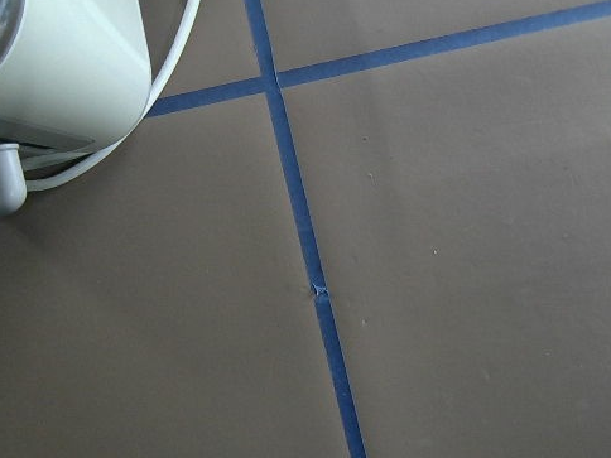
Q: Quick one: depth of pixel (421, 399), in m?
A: 0.371 m
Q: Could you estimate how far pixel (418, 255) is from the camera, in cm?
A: 36.7 cm
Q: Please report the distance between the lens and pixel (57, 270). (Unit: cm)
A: 37.1 cm
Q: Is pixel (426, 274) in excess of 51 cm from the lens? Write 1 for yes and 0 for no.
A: 0
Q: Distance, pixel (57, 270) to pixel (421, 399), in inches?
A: 9.5 in
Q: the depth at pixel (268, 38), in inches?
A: 14.3 in
